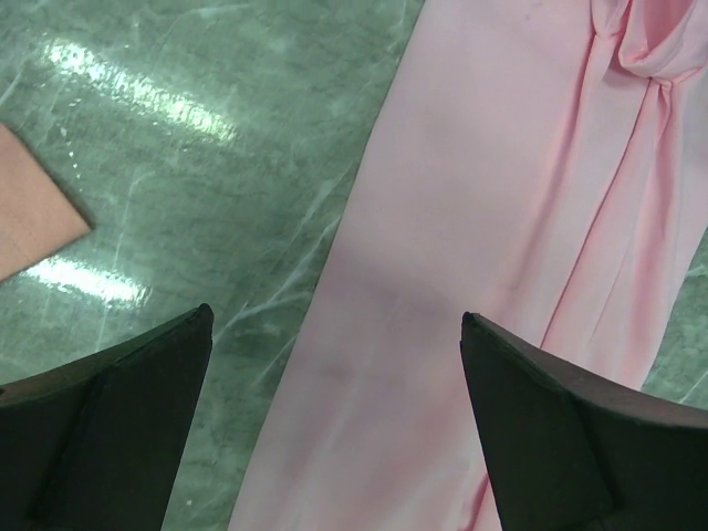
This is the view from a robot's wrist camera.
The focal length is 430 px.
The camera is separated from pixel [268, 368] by 21.6 centimetres.
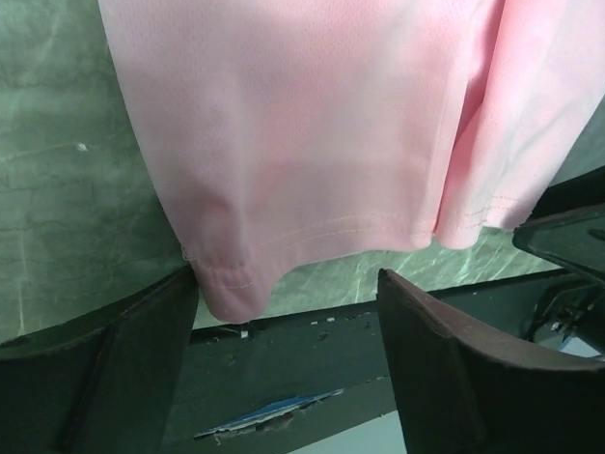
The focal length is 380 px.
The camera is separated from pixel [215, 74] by 11.1 centimetres.
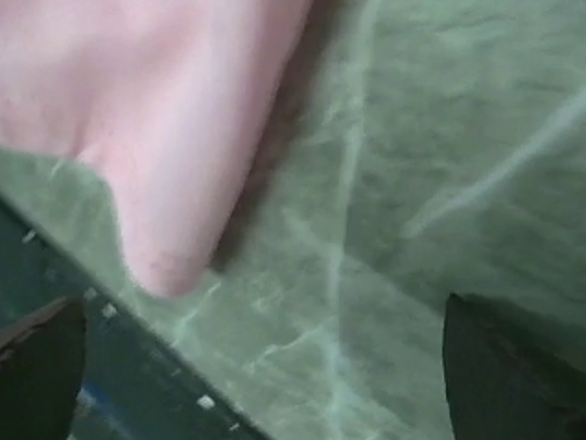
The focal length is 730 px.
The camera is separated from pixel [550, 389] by 9.4 centimetres.
